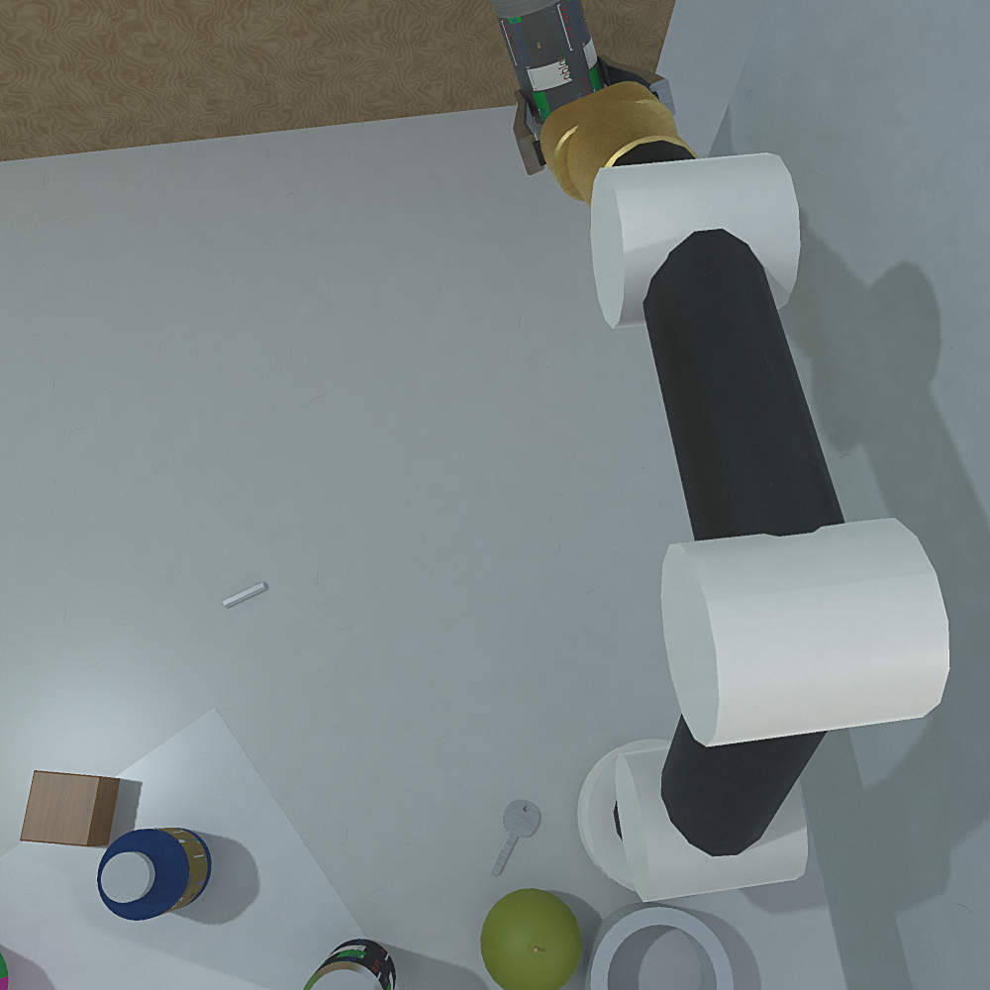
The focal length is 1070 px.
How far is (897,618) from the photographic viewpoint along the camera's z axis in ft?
1.33

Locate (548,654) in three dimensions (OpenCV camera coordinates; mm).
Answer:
(43, 127, 844)

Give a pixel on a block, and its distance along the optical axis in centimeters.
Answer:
(69,809), 75.0 centimeters

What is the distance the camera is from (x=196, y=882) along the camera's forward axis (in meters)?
0.74

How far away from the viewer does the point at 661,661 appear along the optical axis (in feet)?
2.78

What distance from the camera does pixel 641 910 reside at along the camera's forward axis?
74.7 centimetres

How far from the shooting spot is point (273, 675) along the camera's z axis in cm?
83.0

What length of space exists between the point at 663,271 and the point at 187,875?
0.50 meters

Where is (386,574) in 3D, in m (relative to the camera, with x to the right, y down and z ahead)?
(-0.087, 0.064, 0.857)

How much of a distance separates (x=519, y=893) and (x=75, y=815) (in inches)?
12.46

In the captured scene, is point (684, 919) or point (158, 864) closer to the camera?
point (158, 864)

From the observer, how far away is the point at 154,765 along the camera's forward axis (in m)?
0.81

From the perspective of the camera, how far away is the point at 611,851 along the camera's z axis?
30.31 inches

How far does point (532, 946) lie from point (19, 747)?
41.0 cm

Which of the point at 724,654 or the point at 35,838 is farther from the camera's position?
the point at 35,838

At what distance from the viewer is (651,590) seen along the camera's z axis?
2.830ft

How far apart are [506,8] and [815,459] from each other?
0.47 m

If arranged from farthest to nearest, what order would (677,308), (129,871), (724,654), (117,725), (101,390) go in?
(101,390) > (117,725) > (129,871) > (677,308) > (724,654)
